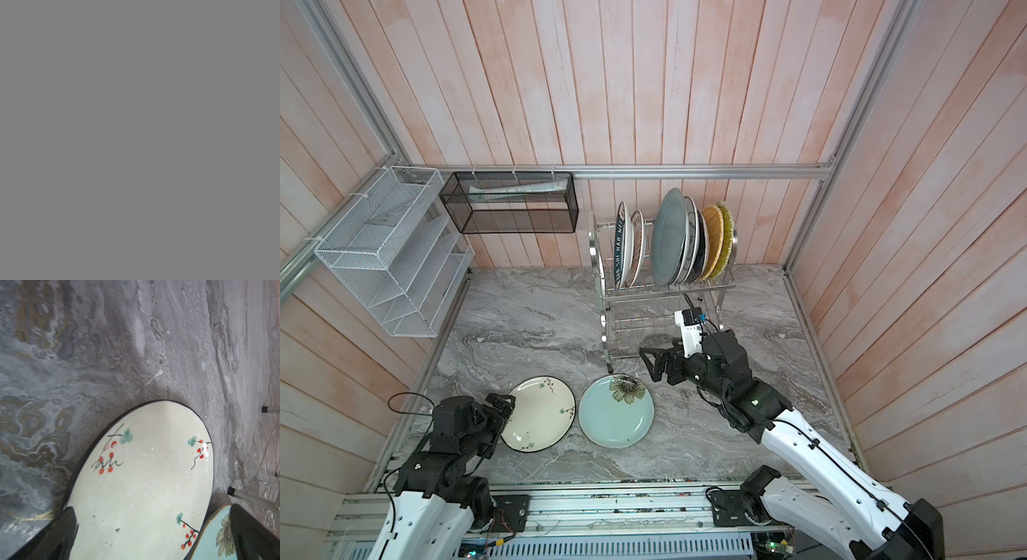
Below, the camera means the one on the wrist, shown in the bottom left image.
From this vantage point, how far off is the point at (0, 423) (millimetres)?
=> 103 mm, roughly.
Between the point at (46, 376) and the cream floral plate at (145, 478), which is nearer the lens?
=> That's the point at (46, 376).
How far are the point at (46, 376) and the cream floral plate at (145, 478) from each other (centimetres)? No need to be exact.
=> Roughly 12 cm.
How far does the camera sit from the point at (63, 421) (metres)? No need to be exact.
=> The camera is 0.12 m from the point at (63, 421).
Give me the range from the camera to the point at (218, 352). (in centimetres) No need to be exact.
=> I'd say 24 cm.
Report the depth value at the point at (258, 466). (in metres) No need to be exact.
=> About 0.39 m.
